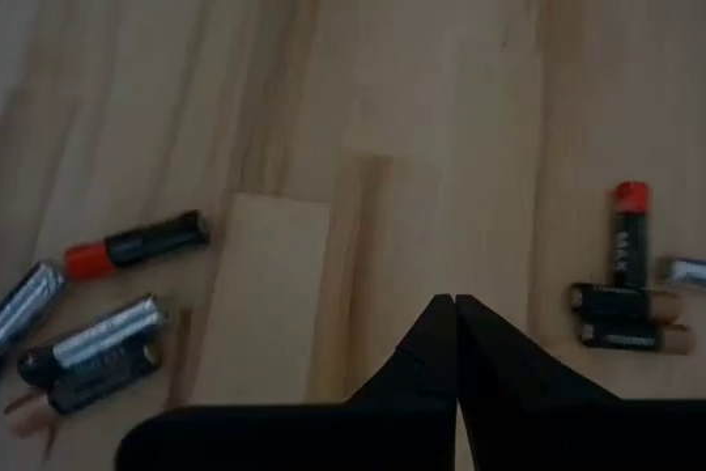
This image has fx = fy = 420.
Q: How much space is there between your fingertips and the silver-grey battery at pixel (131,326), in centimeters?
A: about 13.4 centimetres
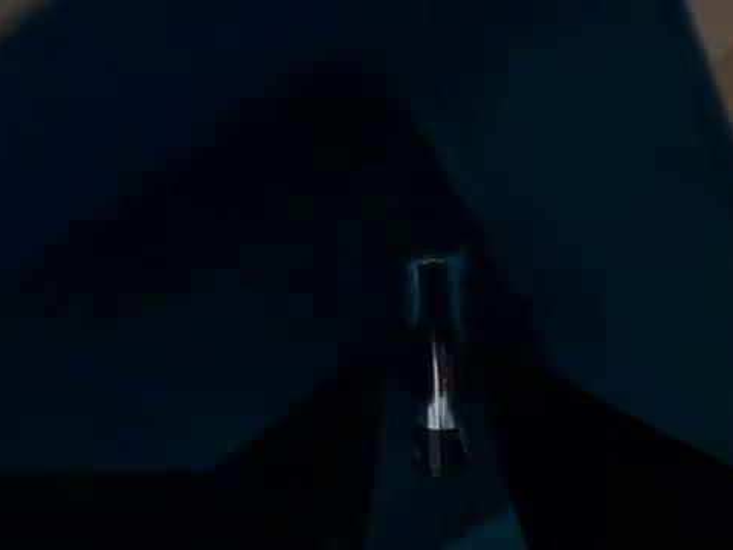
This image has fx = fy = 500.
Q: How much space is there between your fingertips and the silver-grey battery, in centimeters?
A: about 0.6 centimetres
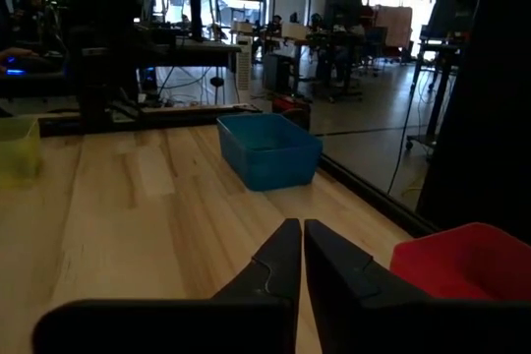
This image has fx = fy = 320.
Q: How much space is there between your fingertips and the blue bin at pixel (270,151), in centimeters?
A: about 34.1 centimetres
